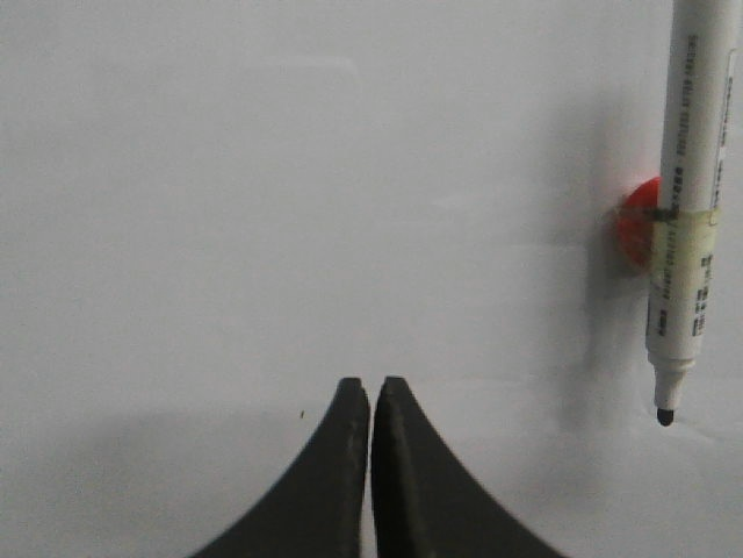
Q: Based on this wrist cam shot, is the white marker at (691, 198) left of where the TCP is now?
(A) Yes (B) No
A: (B)
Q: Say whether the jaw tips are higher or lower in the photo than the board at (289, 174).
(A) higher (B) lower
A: (B)
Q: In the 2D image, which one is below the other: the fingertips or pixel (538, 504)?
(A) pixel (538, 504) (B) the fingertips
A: (A)
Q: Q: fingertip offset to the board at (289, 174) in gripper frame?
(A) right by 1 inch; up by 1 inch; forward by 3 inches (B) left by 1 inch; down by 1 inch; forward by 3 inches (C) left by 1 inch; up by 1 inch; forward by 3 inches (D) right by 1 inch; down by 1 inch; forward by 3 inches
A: (C)
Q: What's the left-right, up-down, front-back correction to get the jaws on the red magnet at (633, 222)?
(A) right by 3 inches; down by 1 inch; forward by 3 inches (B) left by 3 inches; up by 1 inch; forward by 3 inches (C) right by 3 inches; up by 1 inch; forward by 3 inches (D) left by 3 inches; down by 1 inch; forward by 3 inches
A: (C)
